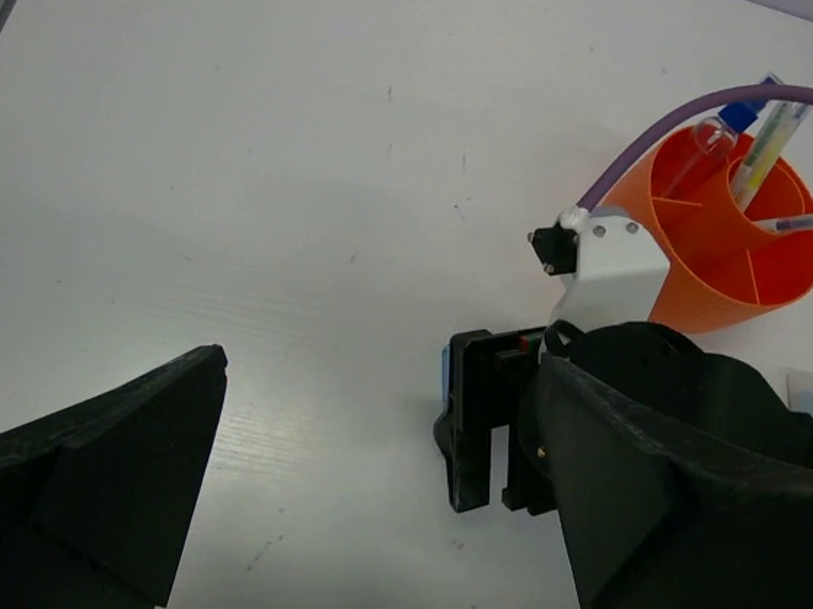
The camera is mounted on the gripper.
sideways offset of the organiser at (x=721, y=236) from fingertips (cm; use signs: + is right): +23
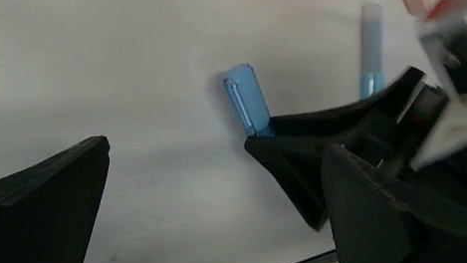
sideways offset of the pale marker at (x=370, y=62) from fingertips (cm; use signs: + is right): +15
